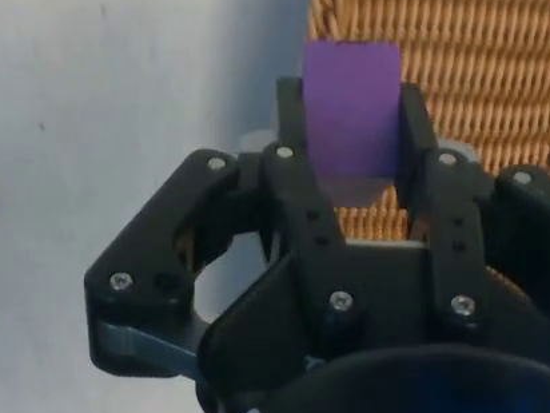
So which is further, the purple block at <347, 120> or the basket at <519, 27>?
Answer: That would be the basket.
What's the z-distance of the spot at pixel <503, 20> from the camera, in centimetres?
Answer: About 40.4 centimetres.
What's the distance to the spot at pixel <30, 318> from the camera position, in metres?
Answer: I'd estimate 0.478 metres.
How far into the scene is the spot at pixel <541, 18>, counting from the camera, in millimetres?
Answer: The depth is 409 millimetres.
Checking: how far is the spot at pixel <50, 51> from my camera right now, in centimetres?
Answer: Looks like 38.8 centimetres.
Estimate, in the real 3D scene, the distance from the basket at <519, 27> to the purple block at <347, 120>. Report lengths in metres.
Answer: The distance is about 0.227 metres.
